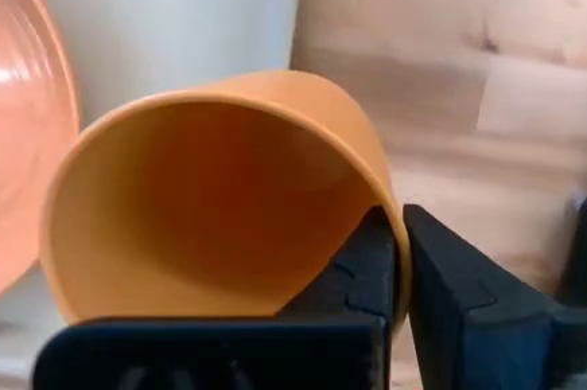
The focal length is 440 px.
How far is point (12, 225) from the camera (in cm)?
27.0
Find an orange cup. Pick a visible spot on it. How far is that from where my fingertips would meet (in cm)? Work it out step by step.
Where the fingertips would meet: at (399, 223), depth ≈ 10.9 cm
Orange cup: at (238, 229), depth ≈ 15.3 cm
Ahead = object depth - fingertip depth = 15.3 - 10.9 = 4.4 cm
Right of the fingertips ≈ -5.2 cm
Down from the fingertips ≈ 1.0 cm
Straight-line distance = sqrt(ahead^2 + right^2 + down^2) = sqrt(4.4^2 + (-5.2)^2 + 1.0^2) = 6.9 cm
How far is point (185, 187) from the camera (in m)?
0.142
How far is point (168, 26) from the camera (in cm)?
24.7
